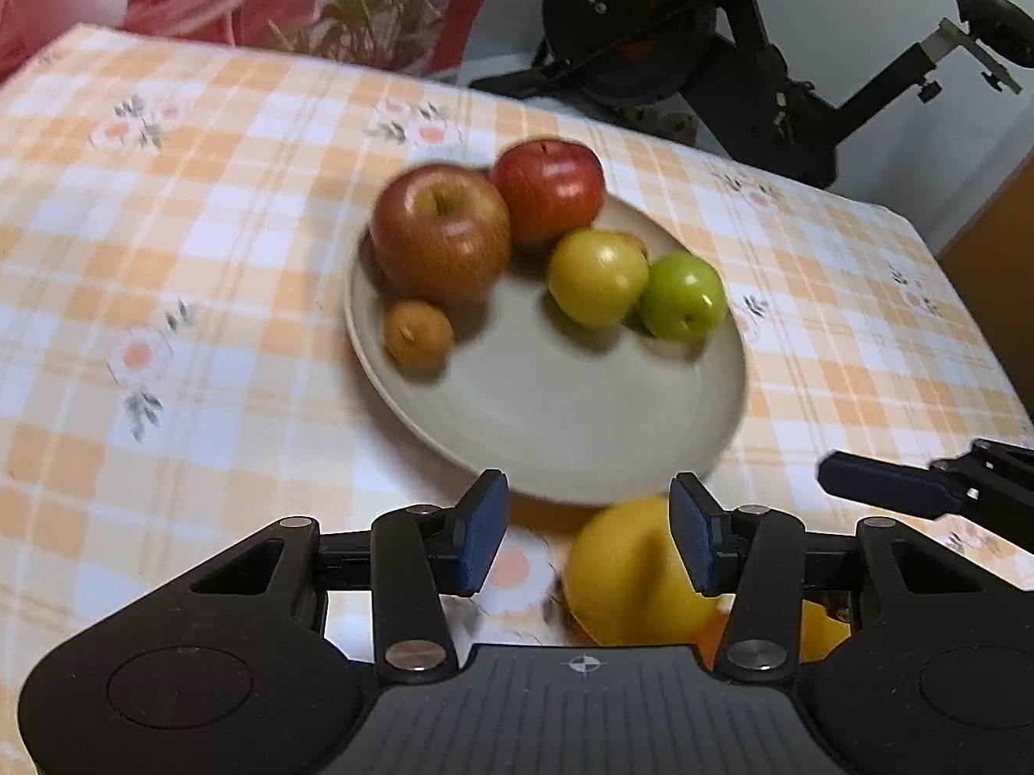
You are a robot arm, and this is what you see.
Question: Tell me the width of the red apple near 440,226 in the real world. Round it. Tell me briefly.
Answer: Just about 2 inches.

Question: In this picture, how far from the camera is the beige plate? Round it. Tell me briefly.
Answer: Around 10 inches.

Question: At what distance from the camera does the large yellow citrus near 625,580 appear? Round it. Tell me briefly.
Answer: The depth is 7 inches.

